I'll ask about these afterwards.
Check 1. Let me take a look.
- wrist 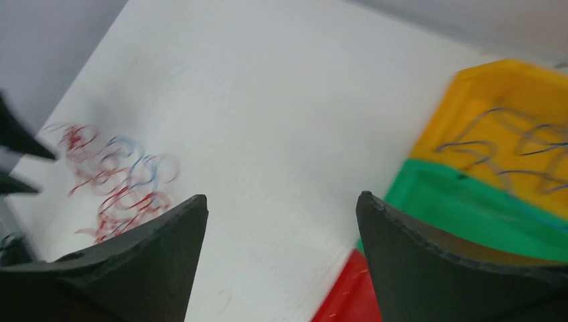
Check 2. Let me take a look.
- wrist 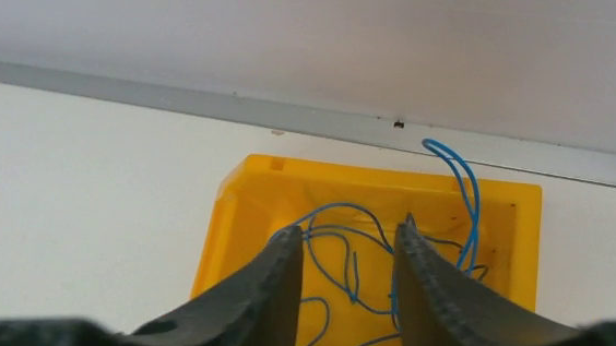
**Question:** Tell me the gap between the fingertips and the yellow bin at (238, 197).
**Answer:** 5.4 inches

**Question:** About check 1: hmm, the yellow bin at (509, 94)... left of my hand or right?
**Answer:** right

